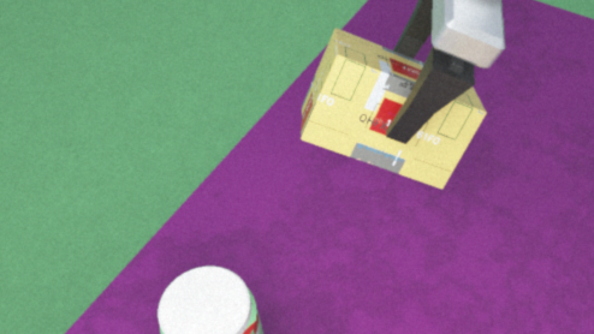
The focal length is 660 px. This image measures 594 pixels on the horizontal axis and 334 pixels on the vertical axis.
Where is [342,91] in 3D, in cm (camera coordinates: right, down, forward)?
(3.5, -5.7, 50.4)

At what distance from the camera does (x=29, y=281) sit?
5.609 ft

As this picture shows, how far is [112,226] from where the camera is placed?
1.80 metres

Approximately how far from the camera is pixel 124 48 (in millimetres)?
2249

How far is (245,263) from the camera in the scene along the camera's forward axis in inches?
28.14

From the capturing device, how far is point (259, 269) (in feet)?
2.33

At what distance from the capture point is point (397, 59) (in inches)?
21.13

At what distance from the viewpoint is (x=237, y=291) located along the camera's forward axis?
0.53 m

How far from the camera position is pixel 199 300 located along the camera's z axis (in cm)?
52.7

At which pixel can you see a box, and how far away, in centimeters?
(369,105), 50.9 centimeters
